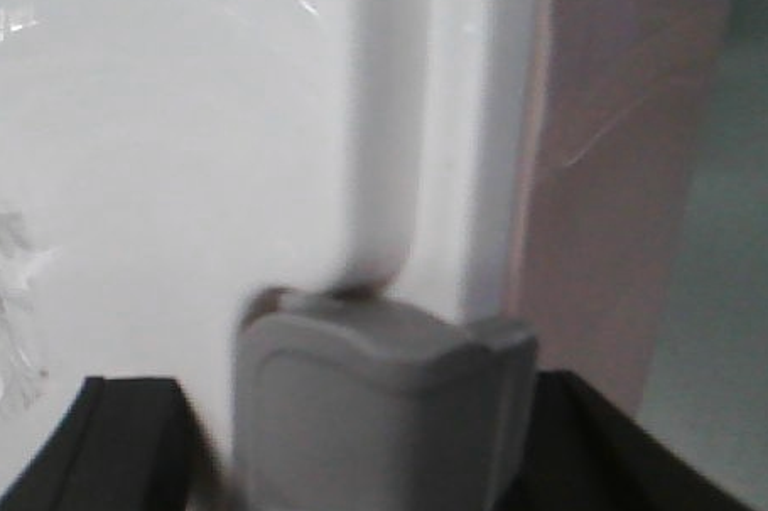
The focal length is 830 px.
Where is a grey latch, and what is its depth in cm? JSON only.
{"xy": [384, 412], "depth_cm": 8.4}
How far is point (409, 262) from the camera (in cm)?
9.6
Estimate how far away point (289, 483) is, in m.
0.10
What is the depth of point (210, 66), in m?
0.10
